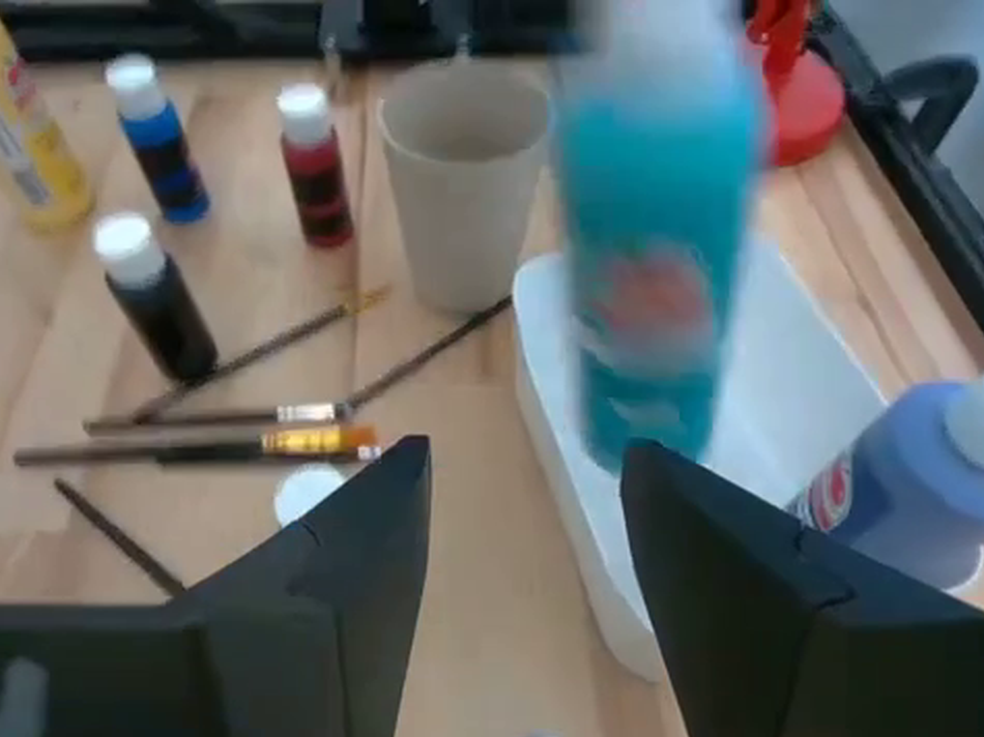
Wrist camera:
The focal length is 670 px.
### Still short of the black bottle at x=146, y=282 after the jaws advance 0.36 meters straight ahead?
no

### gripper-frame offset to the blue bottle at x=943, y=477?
right by 0.123 meters / down by 0.038 meters / forward by 0.073 meters

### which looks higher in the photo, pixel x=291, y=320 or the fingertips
pixel x=291, y=320

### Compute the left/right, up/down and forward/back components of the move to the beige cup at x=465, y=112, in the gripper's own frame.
left by 0.016 meters / up by 0.062 meters / forward by 0.292 meters

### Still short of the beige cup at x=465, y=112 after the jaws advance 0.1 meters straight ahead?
yes

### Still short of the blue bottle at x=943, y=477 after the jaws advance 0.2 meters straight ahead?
no

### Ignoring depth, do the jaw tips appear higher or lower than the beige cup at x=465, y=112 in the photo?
lower

